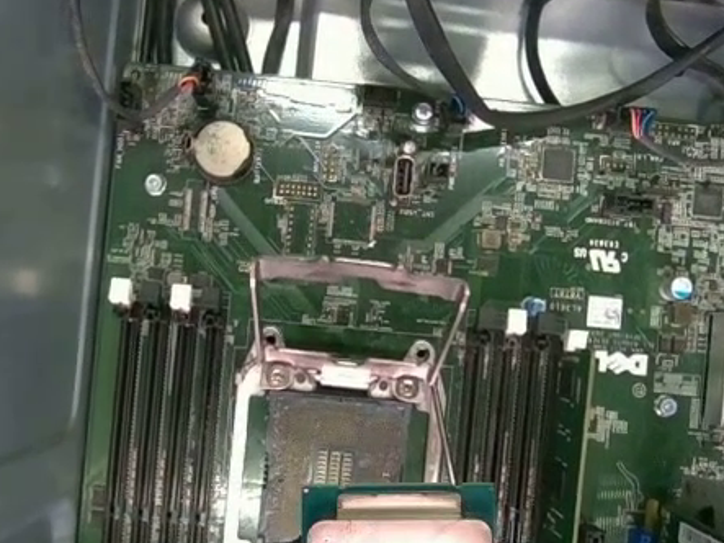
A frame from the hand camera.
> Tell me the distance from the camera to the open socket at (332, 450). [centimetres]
23.0
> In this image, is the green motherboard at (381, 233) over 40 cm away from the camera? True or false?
False
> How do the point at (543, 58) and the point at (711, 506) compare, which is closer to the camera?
point at (711, 506)
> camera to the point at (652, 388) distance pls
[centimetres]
23.9
